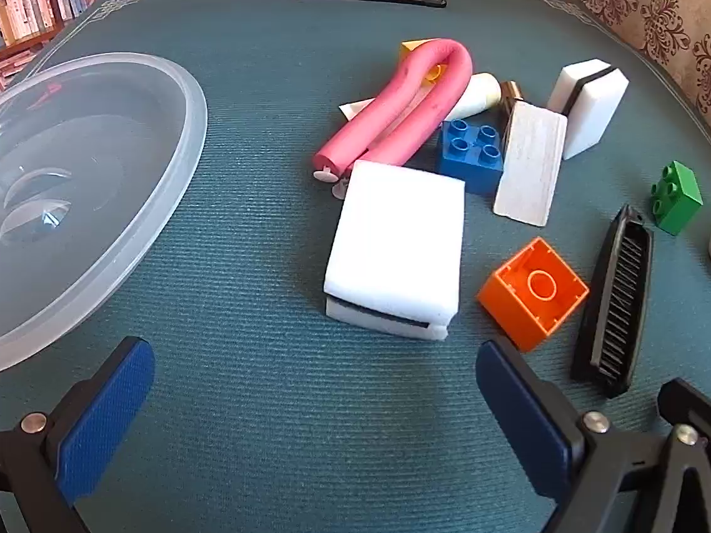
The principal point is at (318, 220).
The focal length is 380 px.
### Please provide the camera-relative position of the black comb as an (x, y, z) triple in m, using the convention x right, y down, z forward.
(0.114, 0.046, 0.112)

